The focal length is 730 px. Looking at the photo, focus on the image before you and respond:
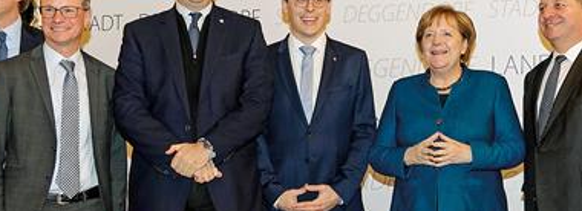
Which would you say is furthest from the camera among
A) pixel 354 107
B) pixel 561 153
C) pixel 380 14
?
pixel 380 14

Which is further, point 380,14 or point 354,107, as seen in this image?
point 380,14

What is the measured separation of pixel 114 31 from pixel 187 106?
2046 millimetres

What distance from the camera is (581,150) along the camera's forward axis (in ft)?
8.64

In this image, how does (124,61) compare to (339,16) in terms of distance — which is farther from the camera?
(339,16)

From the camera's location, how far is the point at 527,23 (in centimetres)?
400

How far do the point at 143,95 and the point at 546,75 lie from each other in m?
1.61

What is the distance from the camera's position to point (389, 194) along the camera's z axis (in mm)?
4238

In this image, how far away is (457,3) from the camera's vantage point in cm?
410

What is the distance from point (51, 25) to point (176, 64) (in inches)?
20.1

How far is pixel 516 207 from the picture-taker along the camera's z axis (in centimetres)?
406

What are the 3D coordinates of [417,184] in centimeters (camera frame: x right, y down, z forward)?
(50, 31, 285)

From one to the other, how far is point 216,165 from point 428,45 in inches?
38.0

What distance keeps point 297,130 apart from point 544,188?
40.5 inches

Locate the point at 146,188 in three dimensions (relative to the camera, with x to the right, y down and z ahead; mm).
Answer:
(-556, 324, 2883)

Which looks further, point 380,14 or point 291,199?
point 380,14

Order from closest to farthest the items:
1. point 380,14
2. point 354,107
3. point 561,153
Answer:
point 561,153 < point 354,107 < point 380,14

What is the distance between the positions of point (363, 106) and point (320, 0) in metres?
0.49

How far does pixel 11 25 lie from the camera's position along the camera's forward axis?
3.39m

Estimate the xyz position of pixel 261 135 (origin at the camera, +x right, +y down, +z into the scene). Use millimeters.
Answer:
(-123, 126, 3104)

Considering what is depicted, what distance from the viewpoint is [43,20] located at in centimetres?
297

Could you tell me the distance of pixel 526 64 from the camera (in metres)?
4.00

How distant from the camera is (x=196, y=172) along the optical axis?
2.76m
